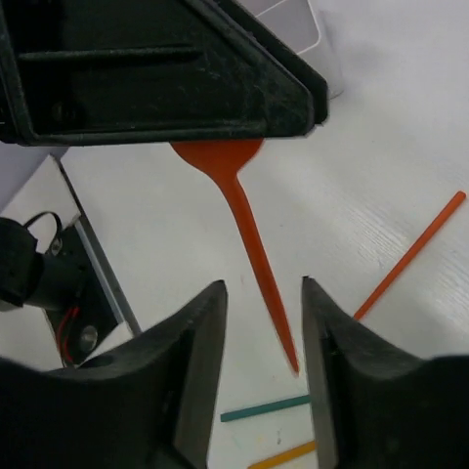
Operator: Do I correct left or right to get aligned with the orange spoon at 220,160?
Robot: Left.
Operator: Could you work out how far sideways the hand needs to shift to line up with the orange stick at 461,195? No need to be exact. Spell it out.
Robot: Right by fifteen centimetres.
Operator: How much approach distance remains between the fingertips and the orange spoon at 220,160? No need to be exact. Spell it out.
Robot: Two centimetres.
Operator: Quick one: depth of the teal stick at 282,405? No need to be exact. Spell it out.
Robot: Thirty-one centimetres.
Operator: How far past the fingertips, in the pointing direction, is the orange stick at 461,195? No need to be exact. Spell it out.
Robot: Thirteen centimetres.
